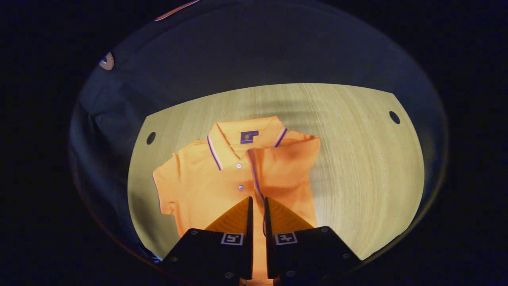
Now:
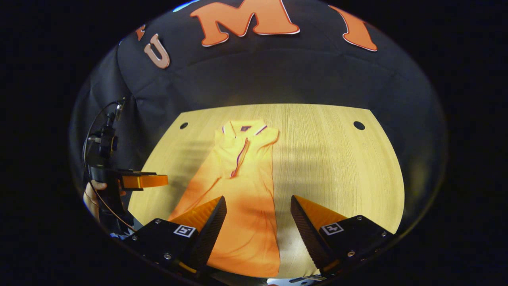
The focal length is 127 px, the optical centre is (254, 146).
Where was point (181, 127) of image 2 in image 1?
[148, 141]
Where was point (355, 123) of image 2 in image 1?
[390, 114]
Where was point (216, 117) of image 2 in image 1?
[193, 117]
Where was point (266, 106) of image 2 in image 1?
[271, 88]
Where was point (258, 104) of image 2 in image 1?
[257, 86]
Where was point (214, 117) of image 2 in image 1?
[189, 118]
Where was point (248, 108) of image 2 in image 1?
[241, 94]
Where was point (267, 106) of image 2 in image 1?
[272, 88]
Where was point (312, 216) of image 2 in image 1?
on the gripper
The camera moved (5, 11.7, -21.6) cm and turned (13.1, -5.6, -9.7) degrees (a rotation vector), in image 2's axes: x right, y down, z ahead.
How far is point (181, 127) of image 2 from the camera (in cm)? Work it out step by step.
Match in image 1: (148, 141)
Lens distortion: too large to triangulate
Depth by eye ≈ 59.4 cm
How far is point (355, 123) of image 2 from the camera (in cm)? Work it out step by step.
Match in image 1: (390, 114)
Lens distortion: too large to triangulate
Depth by eye ≈ 39.6 cm
